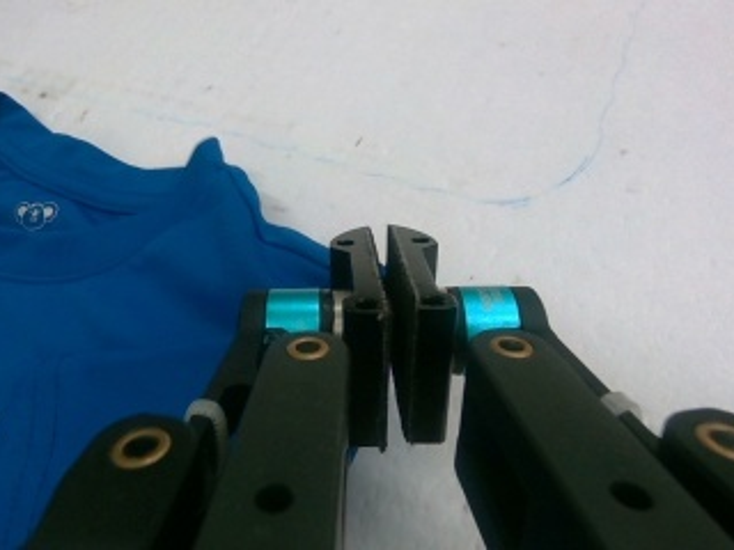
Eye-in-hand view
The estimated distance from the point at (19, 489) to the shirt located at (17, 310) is 2 in.
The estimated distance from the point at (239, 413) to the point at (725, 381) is 4 in.
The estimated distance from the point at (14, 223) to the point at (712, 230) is 9 in.
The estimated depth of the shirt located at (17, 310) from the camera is 6 in.
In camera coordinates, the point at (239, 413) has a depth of 3 in.
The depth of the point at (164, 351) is 5 in.
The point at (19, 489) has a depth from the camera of 5 in.
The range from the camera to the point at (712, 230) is 6 in.
